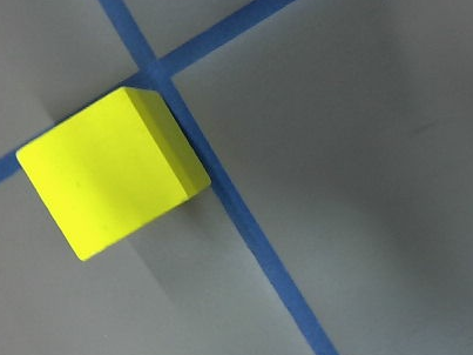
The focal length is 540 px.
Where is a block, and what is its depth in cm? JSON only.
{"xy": [119, 163], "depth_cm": 20.6}
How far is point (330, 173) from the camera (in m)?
0.256
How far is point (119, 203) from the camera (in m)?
0.207
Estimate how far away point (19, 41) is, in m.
0.253
